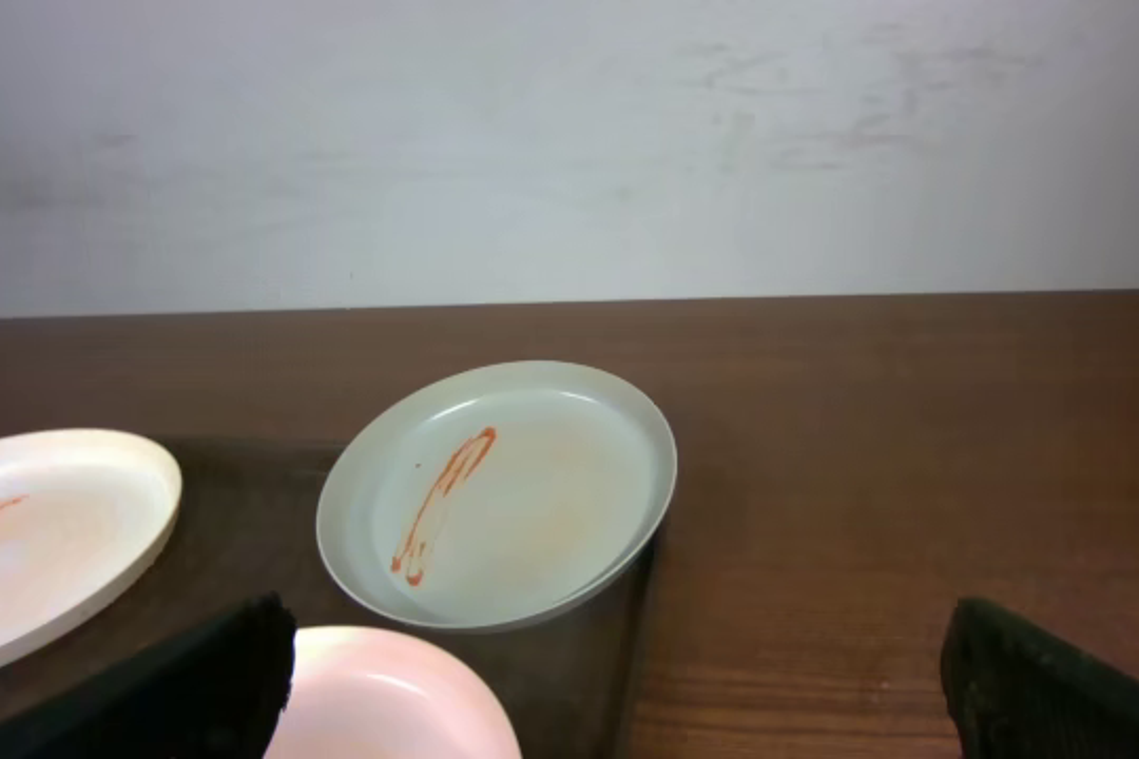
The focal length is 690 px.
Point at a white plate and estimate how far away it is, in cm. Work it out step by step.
Position in the image: (496, 496)
Edges: (319, 535), (675, 456)
Apparent size = √((675 − 319)² + (535 − 456)²) = 365 px
True size ≈ 19.0 cm
Depth = focal length × true size / apparent size = 690 × 19.0 / 365 = 35.9 cm
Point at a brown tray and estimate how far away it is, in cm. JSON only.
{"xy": [557, 665], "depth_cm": 28.9}
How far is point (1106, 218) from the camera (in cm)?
53.7
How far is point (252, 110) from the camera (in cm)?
58.1
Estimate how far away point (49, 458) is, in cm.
42.8
